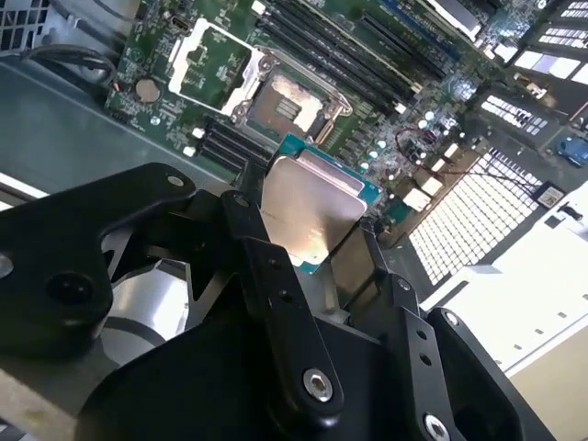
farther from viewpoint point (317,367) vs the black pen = not found
